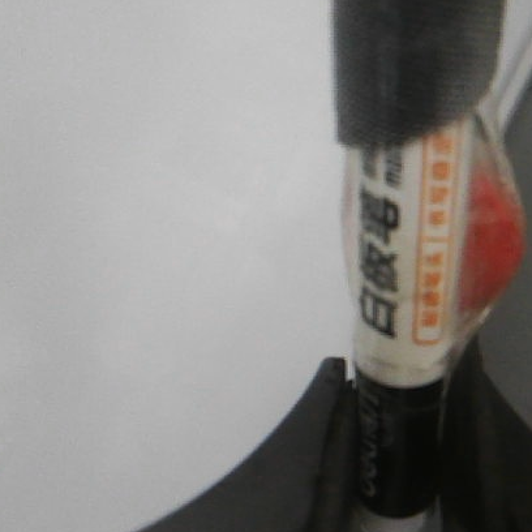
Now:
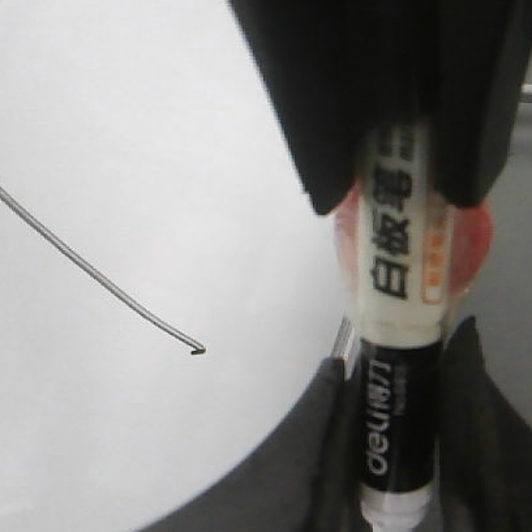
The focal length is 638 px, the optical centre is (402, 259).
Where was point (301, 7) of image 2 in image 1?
moved
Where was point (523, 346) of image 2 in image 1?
out of view
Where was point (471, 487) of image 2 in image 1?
on the gripper
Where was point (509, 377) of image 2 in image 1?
[526, 304]
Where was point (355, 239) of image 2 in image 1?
moved
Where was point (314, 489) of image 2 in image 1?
on the gripper
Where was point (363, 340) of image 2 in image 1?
moved
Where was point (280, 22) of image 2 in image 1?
moved
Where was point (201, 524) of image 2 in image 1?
on the gripper
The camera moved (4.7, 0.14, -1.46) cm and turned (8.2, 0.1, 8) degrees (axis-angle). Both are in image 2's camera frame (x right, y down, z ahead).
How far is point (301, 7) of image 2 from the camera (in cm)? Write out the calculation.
In image 1: it moved, so can't triangulate
Depth ≈ 7.5 cm
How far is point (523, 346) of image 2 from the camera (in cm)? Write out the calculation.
In image 1: out of view, so can't triangulate
Depth ≈ 104.6 cm
